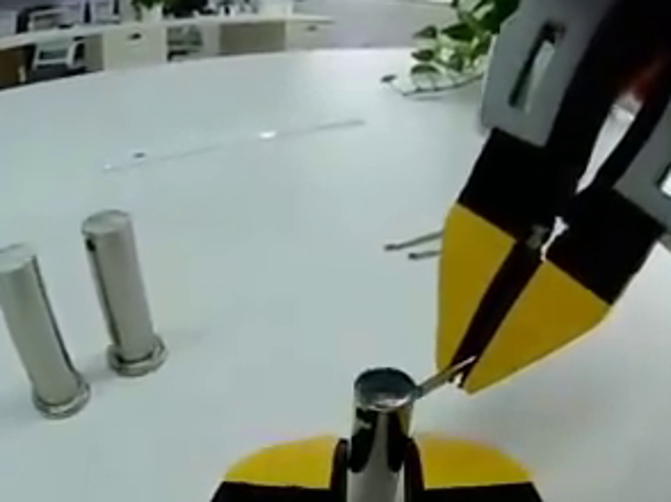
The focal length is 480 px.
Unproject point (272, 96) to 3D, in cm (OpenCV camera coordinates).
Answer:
(-8.7, -20.9, 63.2)

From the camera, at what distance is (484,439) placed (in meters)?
0.162

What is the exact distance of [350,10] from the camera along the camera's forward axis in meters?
3.513

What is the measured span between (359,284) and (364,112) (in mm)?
374

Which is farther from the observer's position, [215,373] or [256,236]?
[256,236]

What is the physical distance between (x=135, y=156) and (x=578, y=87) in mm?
390

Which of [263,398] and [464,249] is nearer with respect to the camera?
[464,249]

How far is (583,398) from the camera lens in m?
0.177

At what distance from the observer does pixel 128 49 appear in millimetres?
2483

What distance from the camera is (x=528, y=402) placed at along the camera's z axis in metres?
0.177

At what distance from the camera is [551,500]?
136 mm

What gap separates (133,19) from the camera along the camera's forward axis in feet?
9.663

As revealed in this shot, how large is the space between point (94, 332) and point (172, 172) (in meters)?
0.202

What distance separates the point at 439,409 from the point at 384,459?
0.237 feet

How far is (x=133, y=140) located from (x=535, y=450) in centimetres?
44.3

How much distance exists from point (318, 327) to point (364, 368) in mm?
33

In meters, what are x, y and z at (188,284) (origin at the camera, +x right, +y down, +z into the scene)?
(-0.076, 0.017, 0.241)

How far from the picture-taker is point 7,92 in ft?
2.357

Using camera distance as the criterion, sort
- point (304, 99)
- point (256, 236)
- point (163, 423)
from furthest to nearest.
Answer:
1. point (304, 99)
2. point (256, 236)
3. point (163, 423)

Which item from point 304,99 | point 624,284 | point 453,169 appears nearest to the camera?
point 624,284

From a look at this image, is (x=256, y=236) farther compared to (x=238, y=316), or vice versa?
(x=256, y=236)

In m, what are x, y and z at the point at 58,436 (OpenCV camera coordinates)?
(-0.103, 0.070, 0.148)

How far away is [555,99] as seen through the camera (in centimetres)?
10.5
